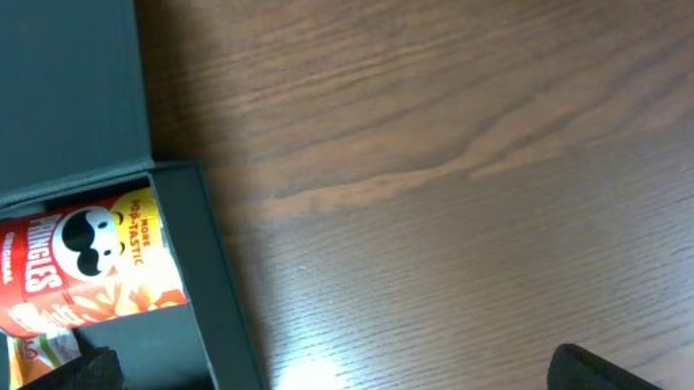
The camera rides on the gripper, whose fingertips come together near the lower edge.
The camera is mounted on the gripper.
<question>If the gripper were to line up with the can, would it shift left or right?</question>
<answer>Left.</answer>
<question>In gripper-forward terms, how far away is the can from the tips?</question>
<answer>11.2 cm.</answer>
